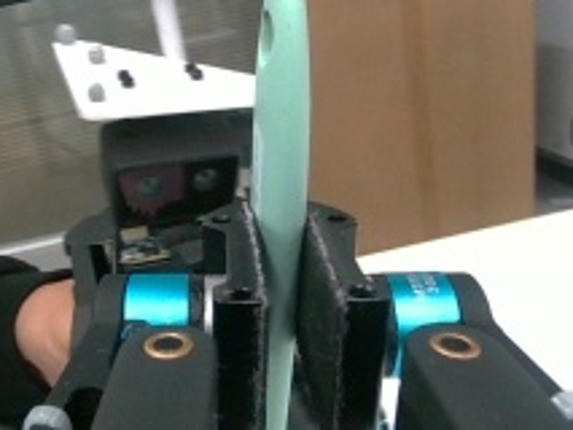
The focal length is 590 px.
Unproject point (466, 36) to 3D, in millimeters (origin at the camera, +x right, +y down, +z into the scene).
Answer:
(565, -569, 1956)

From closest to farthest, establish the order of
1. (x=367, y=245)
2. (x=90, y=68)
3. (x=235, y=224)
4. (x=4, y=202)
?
(x=235, y=224) < (x=90, y=68) < (x=367, y=245) < (x=4, y=202)

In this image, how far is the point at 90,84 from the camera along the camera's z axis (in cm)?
18.0

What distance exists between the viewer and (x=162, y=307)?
0.092 metres

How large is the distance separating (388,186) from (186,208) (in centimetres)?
185.9

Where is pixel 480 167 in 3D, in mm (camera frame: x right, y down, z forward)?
(661, -162, 2125)

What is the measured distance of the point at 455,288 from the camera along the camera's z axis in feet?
0.316

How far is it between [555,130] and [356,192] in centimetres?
100.3

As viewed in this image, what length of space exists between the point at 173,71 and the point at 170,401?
146 millimetres

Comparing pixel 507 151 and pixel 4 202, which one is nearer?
pixel 507 151

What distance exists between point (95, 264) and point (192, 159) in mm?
47

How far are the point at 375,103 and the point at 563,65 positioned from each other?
910 mm

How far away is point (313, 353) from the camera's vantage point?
0.099m

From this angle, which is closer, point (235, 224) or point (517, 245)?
point (235, 224)

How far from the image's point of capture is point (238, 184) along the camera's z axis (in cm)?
21.1

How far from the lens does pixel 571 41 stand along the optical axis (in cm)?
230.0

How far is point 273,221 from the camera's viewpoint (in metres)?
0.111

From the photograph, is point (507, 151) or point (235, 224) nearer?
point (235, 224)

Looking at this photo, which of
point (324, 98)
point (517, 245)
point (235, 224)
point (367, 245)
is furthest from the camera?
point (367, 245)

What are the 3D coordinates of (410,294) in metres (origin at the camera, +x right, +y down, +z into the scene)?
(0.019, 0.012, 0.094)

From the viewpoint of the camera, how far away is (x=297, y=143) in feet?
0.347

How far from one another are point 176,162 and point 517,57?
6.818 ft

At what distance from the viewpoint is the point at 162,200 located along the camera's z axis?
7.82 inches
